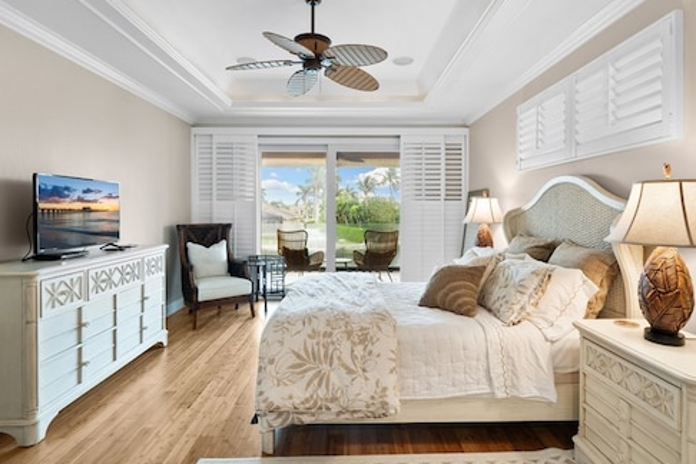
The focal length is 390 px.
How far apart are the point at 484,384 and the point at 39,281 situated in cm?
256

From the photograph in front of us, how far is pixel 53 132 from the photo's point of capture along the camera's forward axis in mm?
2991

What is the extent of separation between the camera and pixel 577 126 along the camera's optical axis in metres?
2.75

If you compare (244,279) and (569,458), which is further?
(244,279)

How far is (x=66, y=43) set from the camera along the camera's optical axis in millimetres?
2985

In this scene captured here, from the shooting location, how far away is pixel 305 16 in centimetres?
309

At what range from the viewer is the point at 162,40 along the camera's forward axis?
3.08 m

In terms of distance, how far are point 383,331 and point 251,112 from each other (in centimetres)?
379

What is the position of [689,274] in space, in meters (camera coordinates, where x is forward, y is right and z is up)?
(1.74, 1.55, -0.19)

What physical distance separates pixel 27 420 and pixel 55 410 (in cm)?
16

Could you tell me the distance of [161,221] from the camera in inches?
183

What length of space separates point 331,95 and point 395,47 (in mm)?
1370

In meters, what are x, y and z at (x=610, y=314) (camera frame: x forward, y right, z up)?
(2.38, 1.61, -0.50)

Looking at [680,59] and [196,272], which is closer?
[680,59]

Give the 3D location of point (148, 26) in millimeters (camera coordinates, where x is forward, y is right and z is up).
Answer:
(2863, -1472, 1522)

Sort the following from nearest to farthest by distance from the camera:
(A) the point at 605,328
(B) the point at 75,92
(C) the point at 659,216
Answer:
1. (C) the point at 659,216
2. (A) the point at 605,328
3. (B) the point at 75,92

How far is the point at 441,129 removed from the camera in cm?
537

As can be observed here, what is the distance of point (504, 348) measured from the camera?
219 cm

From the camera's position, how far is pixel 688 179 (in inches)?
68.6

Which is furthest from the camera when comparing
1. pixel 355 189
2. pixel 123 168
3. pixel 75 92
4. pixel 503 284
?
pixel 355 189

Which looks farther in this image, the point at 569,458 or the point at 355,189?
the point at 355,189

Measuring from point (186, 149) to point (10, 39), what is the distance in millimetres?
2731

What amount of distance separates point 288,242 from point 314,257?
0.42 meters
